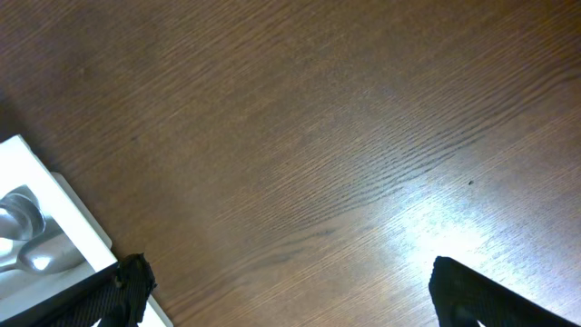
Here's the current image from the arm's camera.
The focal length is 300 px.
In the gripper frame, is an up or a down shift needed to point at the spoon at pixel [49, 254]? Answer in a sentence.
Go down.
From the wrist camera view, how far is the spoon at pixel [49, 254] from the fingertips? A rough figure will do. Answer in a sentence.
The gap is 26 cm.
